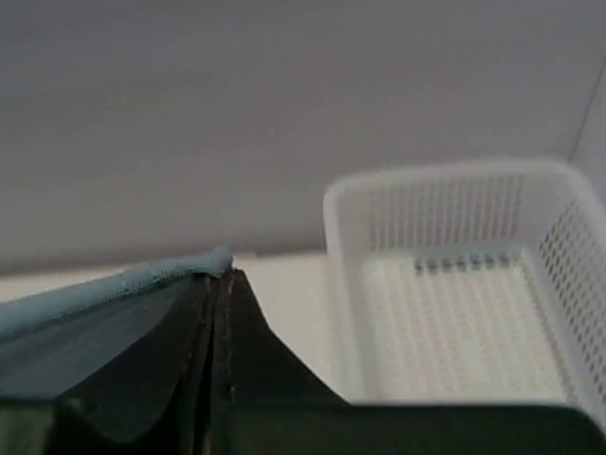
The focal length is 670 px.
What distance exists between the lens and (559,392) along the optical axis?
2.142ft

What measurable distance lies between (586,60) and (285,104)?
278mm

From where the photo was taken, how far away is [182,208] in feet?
2.363

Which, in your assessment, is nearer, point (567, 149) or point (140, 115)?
point (140, 115)

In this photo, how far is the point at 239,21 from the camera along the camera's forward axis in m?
0.554

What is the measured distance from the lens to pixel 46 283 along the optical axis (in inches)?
30.27

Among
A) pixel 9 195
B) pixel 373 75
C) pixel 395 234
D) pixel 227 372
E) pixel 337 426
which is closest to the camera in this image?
pixel 337 426

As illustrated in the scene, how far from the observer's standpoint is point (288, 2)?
546 mm

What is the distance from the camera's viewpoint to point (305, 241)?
0.783 meters

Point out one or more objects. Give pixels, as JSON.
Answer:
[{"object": "white mesh basket", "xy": [455, 321]}]

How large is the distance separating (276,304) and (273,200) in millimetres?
114

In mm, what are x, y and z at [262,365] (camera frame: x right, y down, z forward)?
(-6, 19, 91)

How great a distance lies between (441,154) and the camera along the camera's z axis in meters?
0.696

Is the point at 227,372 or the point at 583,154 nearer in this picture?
the point at 227,372

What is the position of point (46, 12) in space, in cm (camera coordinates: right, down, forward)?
(-21.0, -17.6, 52.7)

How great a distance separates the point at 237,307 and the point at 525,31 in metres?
0.551

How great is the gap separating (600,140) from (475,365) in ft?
0.809

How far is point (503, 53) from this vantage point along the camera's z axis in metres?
0.608
